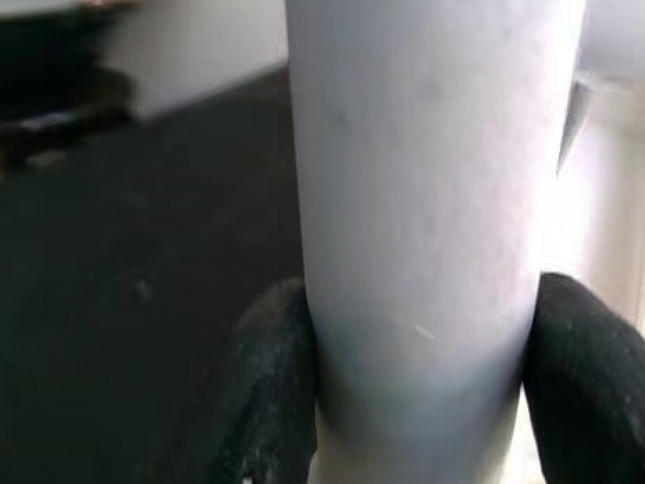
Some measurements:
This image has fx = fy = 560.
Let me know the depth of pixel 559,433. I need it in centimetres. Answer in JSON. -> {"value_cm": 7.1}
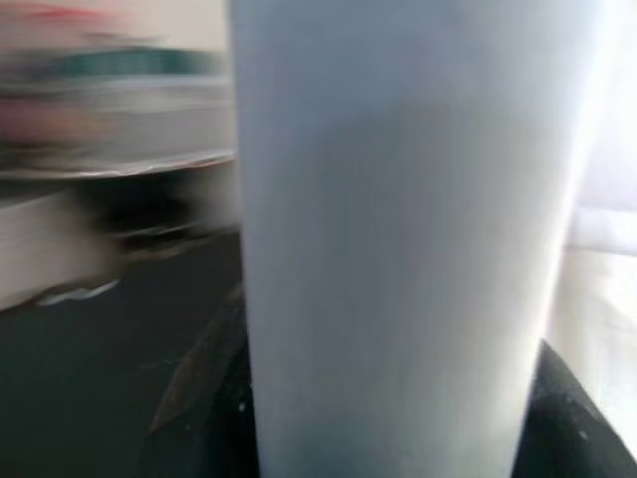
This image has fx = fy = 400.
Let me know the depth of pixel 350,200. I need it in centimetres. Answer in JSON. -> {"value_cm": 5.8}
